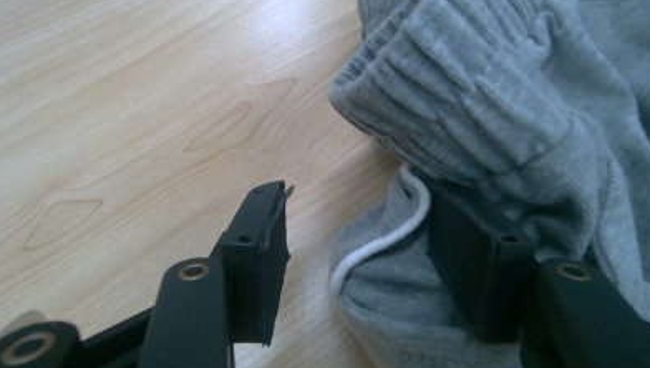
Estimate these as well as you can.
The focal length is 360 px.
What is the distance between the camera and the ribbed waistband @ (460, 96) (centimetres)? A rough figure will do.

It's roughly 8 cm from the lens.

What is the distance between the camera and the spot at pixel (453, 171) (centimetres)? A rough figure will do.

It's roughly 9 cm from the lens.

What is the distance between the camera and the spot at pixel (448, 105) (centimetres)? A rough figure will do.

It's roughly 8 cm from the lens.

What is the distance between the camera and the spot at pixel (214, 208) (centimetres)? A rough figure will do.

It's roughly 14 cm from the lens.

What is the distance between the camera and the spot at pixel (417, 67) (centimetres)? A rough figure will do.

It's roughly 8 cm from the lens.

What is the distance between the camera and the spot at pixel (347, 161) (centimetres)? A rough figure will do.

It's roughly 15 cm from the lens.

